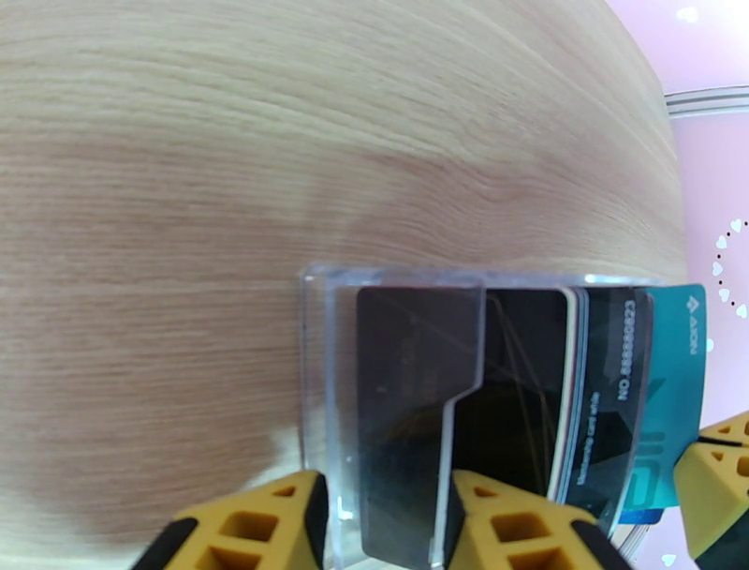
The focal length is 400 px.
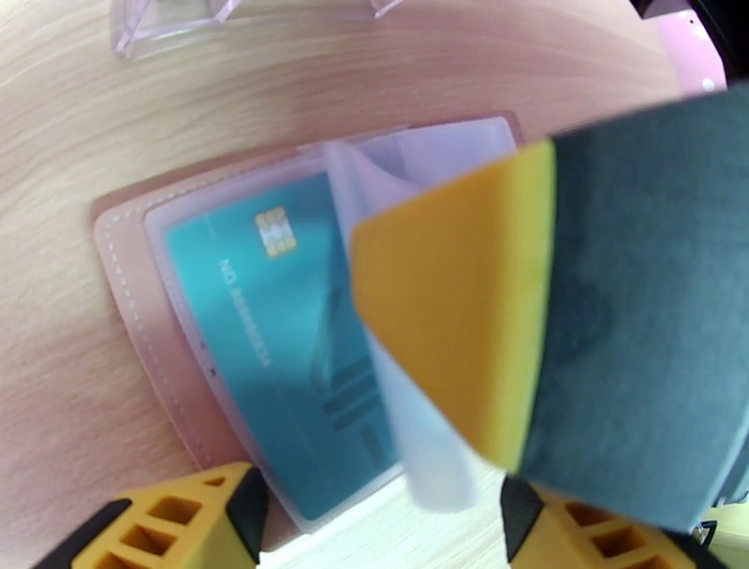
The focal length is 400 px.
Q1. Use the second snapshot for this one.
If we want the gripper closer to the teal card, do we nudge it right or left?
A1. Left.

